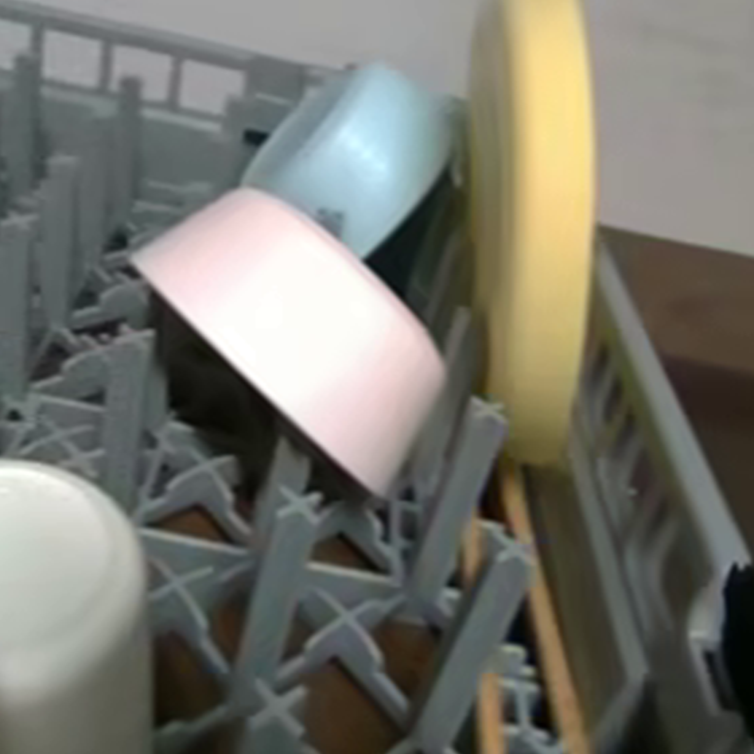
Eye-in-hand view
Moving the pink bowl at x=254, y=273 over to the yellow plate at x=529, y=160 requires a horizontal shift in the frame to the right.
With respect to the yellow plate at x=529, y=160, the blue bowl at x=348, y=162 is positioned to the left in the frame.
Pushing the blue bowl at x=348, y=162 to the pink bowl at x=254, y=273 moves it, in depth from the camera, closer
